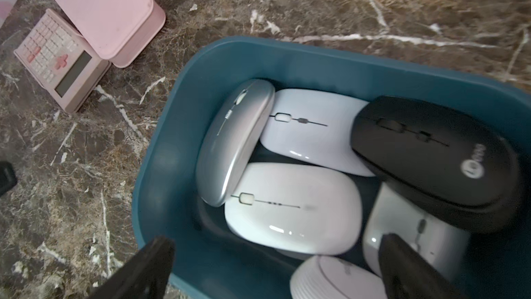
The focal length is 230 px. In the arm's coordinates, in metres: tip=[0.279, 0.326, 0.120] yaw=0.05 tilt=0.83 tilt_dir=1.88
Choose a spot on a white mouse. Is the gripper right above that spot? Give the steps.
White mouse: at (294, 207)
Going straight down, the gripper lands at: (301, 230)
Offset right in the image: about -0.004 m
Offset up in the image: about 0.015 m
Image right, in the arm's axes = (cos(yaw), sin(yaw)) = (cos(0.05), sin(0.05)) = (0.999, 0.050)
Image up, in the arm's axes = (-sin(yaw), cos(yaw)) = (-0.050, 0.999)
Move = offset right * image right + offset up * image up = -0.004 * (0.999, 0.050) + 0.015 * (-0.050, 0.999) = (-0.005, 0.015) m
Target = tip + move = (0.279, 0.326) + (-0.005, 0.015) = (0.274, 0.341) m
Distance to move = sqrt((-0.005)^2 + 0.015^2) = 0.016 m
Lined up (within 0.02 m)? 0.016 < 0.02, so yes
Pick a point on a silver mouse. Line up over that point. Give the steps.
Silver mouse: at (234, 139)
Going straight down, the gripper lands at: (301, 230)
Offset right in the image: about -0.053 m
Offset up in the image: about 0.063 m
Image right, in the arm's axes = (cos(yaw), sin(yaw)) = (cos(0.05), sin(0.05)) = (0.999, 0.050)
Image up, in the arm's axes = (-sin(yaw), cos(yaw)) = (-0.050, 0.999)
Move = offset right * image right + offset up * image up = -0.053 * (0.999, 0.050) + 0.063 * (-0.050, 0.999) = (-0.056, 0.060) m
Target = tip + move = (0.279, 0.326) + (-0.056, 0.060) = (0.223, 0.386) m
Distance to move = sqrt((-0.056)^2 + 0.060^2) = 0.082 m
Lined up to begin with (within 0.02 m)? 0.082 >= 0.02, so no
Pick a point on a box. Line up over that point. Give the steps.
Box: at (301, 57)
Going straight down, the gripper lands at: (301, 230)
Offset right in the image: about 0.008 m
Offset up in the image: about 0.114 m
Image right, in the arm's axes = (cos(yaw), sin(yaw)) = (cos(0.05), sin(0.05)) = (0.999, 0.050)
Image up, in the arm's axes = (-sin(yaw), cos(yaw)) = (-0.050, 0.999)
Move = offset right * image right + offset up * image up = 0.008 * (0.999, 0.050) + 0.114 * (-0.050, 0.999) = (0.002, 0.114) m
Target = tip + move = (0.279, 0.326) + (0.002, 0.114) = (0.281, 0.440) m
Distance to move = sqrt(0.002^2 + 0.114^2) = 0.114 m
Lined up to begin with (within 0.02 m)? 0.114 >= 0.02, so no
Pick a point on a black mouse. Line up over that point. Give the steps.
Black mouse: at (436, 157)
Going straight down, the gripper lands at: (301, 230)
Offset right in the image: about 0.084 m
Offset up in the image: about 0.042 m
Image right, in the arm's axes = (cos(yaw), sin(yaw)) = (cos(0.05), sin(0.05)) = (0.999, 0.050)
Image up, in the arm's axes = (-sin(yaw), cos(yaw)) = (-0.050, 0.999)
Move = offset right * image right + offset up * image up = 0.084 * (0.999, 0.050) + 0.042 * (-0.050, 0.999) = (0.082, 0.046) m
Target = tip + move = (0.279, 0.326) + (0.082, 0.046) = (0.361, 0.372) m
Distance to move = sqrt(0.082^2 + 0.046^2) = 0.094 m
Lined up to begin with (within 0.02 m)? 0.094 >= 0.02, so no
